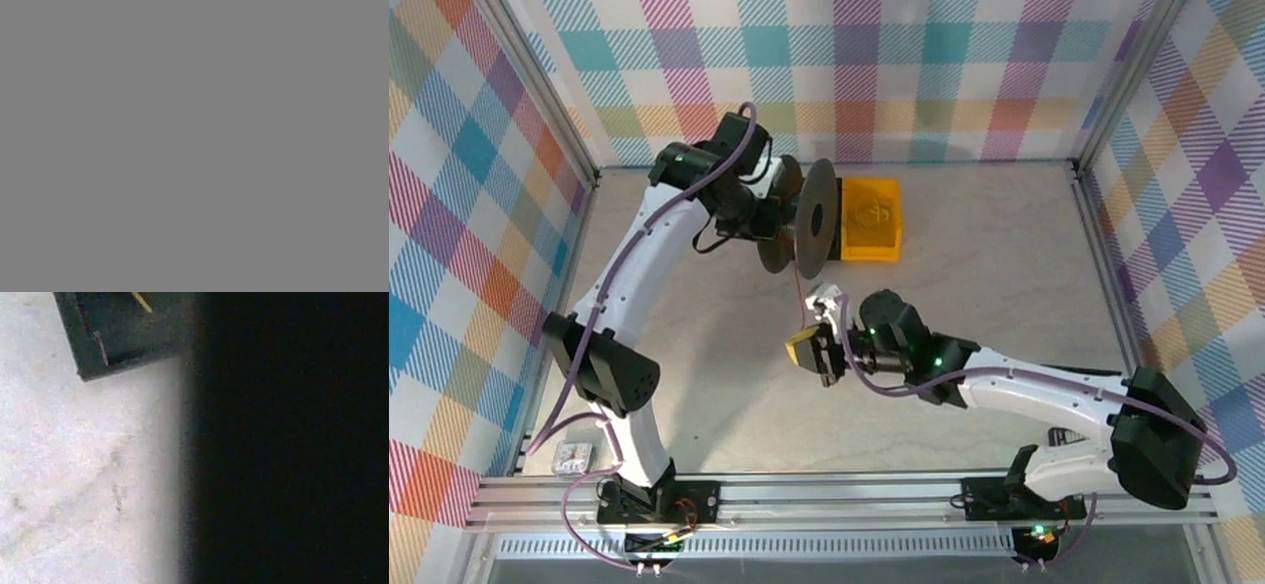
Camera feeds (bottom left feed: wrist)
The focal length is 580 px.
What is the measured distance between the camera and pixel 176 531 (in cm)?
33.6

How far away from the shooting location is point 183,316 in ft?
1.010

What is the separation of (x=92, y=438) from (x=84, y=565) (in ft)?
0.243

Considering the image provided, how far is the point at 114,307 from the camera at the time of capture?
0.331 m

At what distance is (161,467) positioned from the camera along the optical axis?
0.338 meters

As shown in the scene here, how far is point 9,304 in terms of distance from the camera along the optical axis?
13.21 inches

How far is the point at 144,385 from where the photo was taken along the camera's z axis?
34.1 cm

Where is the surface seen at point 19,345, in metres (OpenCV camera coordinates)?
(-0.099, -0.052, 0.334)

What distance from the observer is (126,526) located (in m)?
0.334

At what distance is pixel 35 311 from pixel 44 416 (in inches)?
2.33

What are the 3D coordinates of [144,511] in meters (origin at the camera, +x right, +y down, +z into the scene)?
(-0.030, 0.043, 0.335)

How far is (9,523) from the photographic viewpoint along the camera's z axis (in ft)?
1.067

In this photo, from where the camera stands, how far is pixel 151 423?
1.114 feet

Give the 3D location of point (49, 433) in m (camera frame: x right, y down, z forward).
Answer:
(-0.083, -0.002, 0.332)

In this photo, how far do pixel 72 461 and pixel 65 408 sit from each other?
0.030 m
